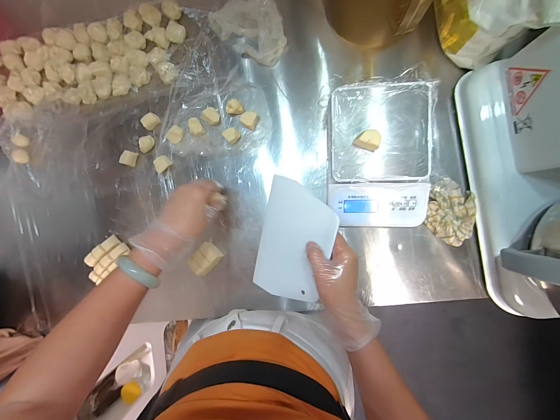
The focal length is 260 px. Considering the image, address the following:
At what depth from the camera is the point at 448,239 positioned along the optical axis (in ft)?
1.35

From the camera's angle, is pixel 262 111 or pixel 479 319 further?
pixel 479 319

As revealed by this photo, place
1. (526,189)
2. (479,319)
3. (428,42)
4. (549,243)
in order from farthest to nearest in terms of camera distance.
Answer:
(479,319), (428,42), (526,189), (549,243)

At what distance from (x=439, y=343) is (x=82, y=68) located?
5.784ft

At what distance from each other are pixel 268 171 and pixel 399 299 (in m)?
0.33

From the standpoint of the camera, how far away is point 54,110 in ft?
1.74

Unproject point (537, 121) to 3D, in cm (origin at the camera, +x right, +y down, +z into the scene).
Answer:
(40.3, -13.8, 40.2)

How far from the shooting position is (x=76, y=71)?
517 mm

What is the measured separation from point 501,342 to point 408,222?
1.21 m

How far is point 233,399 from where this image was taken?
0.886ft

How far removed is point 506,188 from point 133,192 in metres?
0.66

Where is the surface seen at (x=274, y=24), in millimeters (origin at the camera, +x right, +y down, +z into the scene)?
(-10, -326, 449)

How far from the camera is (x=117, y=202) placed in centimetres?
53.2

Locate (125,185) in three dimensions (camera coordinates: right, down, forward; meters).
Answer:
(-0.318, -0.051, 0.527)

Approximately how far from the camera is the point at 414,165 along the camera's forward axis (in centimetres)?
39.3

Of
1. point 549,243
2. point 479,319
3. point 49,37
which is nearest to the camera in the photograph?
point 549,243

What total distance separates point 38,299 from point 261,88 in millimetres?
675

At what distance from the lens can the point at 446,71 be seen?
1.450 feet

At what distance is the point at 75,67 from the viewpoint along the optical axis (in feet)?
1.71

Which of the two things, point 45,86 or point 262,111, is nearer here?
point 262,111

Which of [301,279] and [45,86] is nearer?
[301,279]

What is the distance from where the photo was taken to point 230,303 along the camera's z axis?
1.663ft

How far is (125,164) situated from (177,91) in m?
0.18
